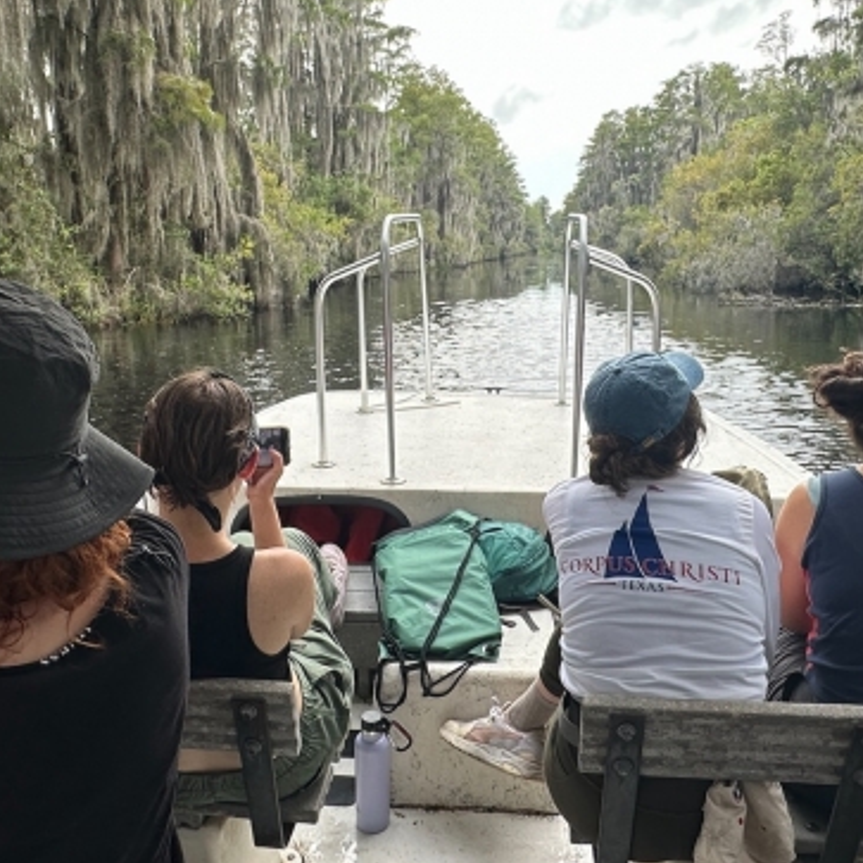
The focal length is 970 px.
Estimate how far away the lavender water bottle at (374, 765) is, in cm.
254.4
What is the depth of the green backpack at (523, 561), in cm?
317.2
